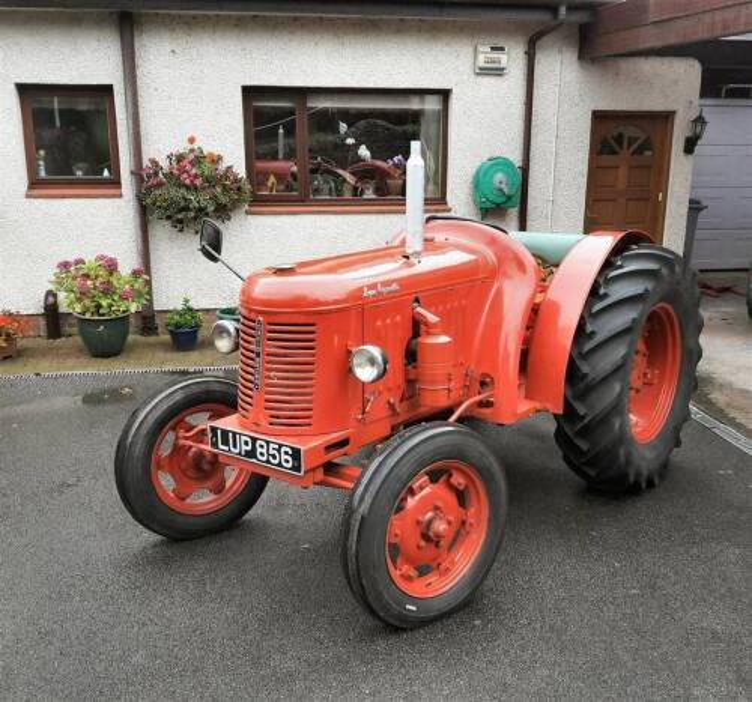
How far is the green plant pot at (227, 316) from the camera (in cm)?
711.9
